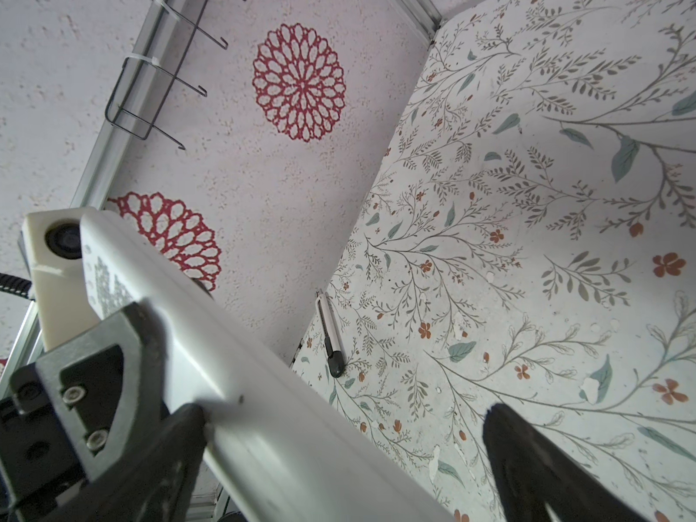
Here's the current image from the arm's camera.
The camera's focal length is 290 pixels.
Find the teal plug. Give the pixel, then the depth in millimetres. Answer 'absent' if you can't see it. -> absent
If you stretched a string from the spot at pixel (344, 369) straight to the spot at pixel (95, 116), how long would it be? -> About 473mm.
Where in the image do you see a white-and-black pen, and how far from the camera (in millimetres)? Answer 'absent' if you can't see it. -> (329, 334), 469mm
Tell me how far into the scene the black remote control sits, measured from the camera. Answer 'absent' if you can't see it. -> absent
